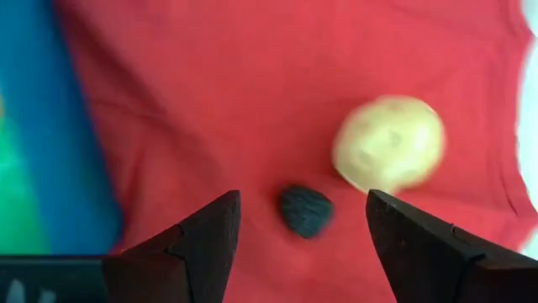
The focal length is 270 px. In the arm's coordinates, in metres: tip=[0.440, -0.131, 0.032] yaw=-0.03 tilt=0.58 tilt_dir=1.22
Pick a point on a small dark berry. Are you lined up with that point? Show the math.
Small dark berry: pixel (304, 209)
Going straight down, the gripper lands at: (278, 204)
Error right in the image ~ 0.012 m
Error up in the image ~ -0.004 m
Image right, in the arm's axes = (cos(yaw), sin(yaw)) = (cos(-0.03), sin(-0.03)) = (1.000, -0.030)
Image up, in the arm's axes = (-sin(yaw), cos(yaw)) = (0.030, 1.000)
Move = error right * image right + error up * image up = 0.012 * (1.000, -0.030) + (-0.004) * (0.030, 1.000) = (0.012, -0.004) m
New position = tip + move = (0.440, -0.131) + (0.012, -0.004) = (0.452, -0.135) m
Distance to move = sqrt(0.012**2 + (-0.004)**2) = 0.013 m
Lined up (within 0.02 m)? 0.013 < 0.02, so yes
